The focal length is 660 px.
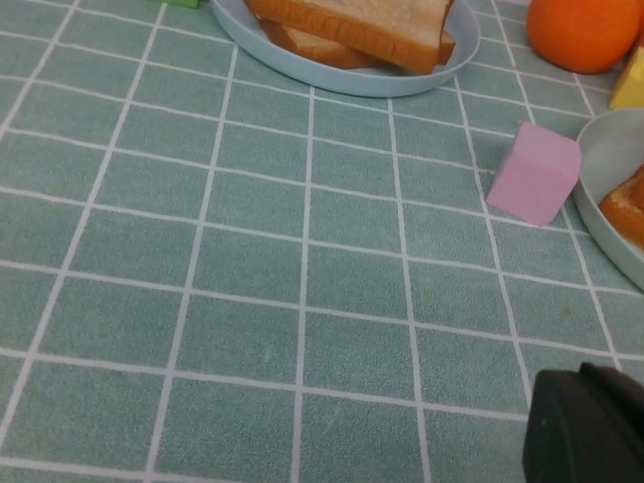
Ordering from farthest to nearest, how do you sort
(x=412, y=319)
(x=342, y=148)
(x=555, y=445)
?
1. (x=342, y=148)
2. (x=412, y=319)
3. (x=555, y=445)

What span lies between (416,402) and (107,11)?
315mm

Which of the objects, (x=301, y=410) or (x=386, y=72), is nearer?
(x=301, y=410)

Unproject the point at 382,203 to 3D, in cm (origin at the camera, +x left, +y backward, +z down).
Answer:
(-3.3, -35.9, -2.0)

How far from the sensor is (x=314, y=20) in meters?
0.394

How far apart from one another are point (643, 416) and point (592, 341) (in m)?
0.238

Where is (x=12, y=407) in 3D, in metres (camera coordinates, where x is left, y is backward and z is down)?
(0.105, -0.225, 0.057)

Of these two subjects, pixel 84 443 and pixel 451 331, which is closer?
pixel 84 443

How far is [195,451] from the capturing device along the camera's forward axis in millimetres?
229

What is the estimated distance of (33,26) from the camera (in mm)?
392

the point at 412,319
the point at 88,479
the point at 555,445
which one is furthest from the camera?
the point at 412,319

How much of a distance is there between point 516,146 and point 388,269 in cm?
9.7

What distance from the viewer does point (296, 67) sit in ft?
1.296

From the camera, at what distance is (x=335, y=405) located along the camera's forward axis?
25.7cm

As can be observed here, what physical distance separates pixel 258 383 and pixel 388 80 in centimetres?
22.1

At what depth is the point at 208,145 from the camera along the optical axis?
358 millimetres

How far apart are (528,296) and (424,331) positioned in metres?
0.068

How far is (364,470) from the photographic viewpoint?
0.240 meters

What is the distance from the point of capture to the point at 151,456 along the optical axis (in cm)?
22.5

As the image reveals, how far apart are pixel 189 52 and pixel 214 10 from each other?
3.0 centimetres

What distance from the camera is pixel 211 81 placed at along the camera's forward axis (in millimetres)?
401

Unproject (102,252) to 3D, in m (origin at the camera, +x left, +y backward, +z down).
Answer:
(0.095, -0.286, 0.005)

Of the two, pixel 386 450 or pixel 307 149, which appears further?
pixel 307 149
